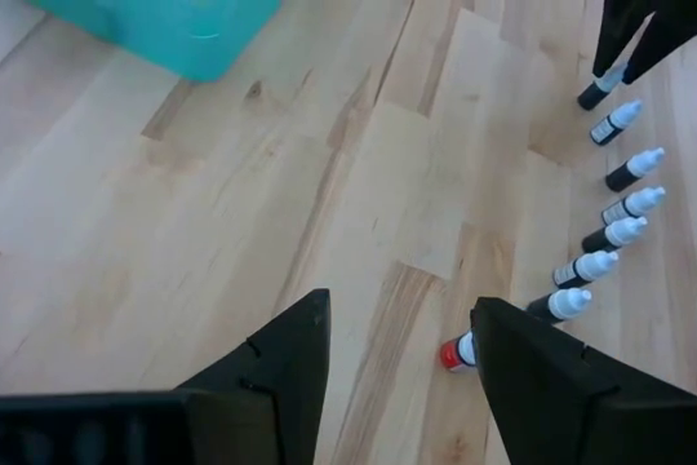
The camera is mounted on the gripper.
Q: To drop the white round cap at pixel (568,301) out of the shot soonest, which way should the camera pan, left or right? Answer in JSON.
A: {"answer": "left"}
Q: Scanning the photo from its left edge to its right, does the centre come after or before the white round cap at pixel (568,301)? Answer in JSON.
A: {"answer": "before"}
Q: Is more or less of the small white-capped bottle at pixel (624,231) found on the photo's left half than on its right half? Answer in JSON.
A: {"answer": "less"}
